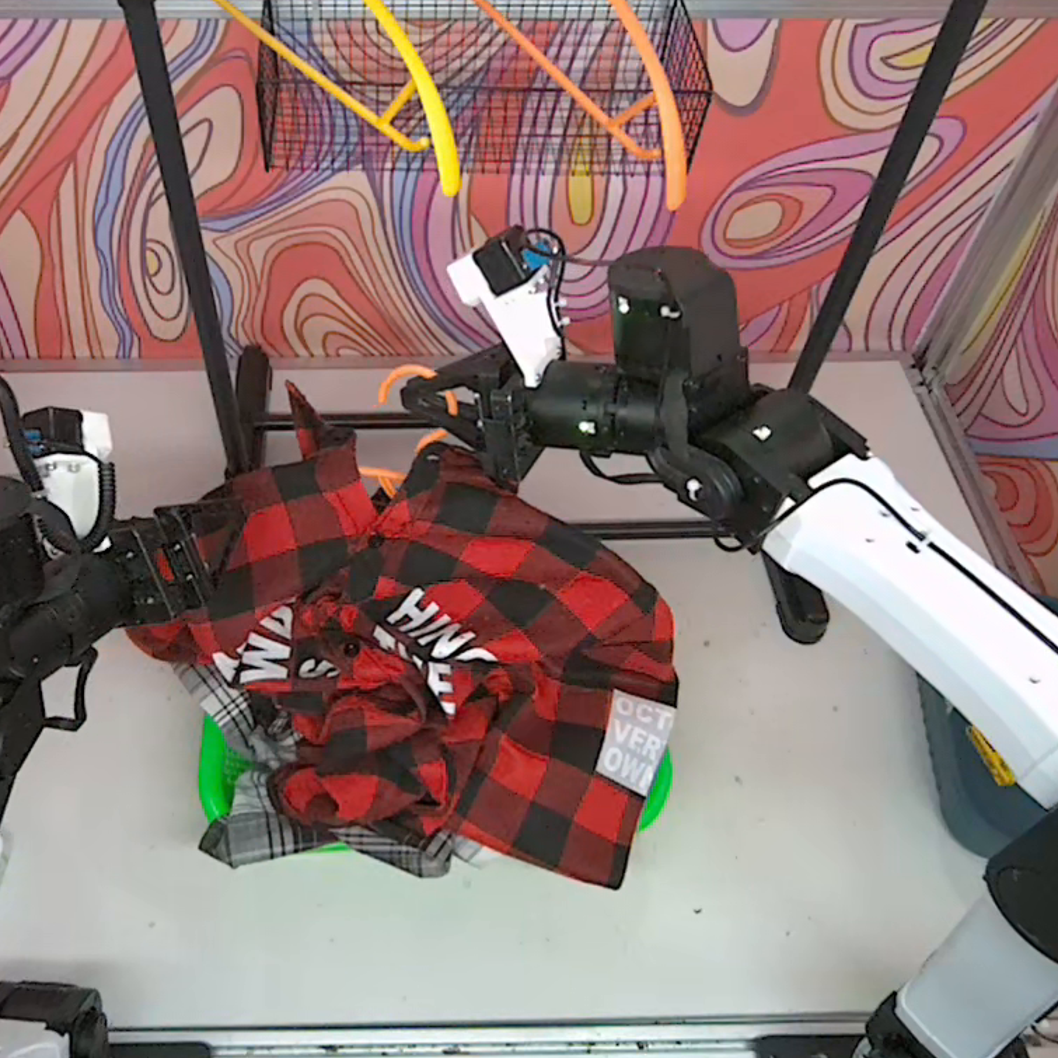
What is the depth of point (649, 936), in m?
0.832
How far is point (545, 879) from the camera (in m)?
0.752
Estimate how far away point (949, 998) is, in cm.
61.3
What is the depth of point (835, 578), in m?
0.529
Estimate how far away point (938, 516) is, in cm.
109.8
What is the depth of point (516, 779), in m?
0.750
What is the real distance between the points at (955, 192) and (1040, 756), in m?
0.821
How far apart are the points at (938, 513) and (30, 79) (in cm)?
103.0
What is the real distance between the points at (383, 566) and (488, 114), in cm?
51.5
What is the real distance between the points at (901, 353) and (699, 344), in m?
0.848
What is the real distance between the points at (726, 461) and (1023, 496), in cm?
74.6
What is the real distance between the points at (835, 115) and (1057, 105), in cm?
20.3
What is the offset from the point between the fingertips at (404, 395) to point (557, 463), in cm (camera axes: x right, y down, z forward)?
9.9, 4.6, -4.6
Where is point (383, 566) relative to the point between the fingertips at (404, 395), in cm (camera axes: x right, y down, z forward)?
-1.5, 12.3, 4.9
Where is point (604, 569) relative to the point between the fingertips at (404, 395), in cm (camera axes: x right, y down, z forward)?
14.0, 12.1, 0.7
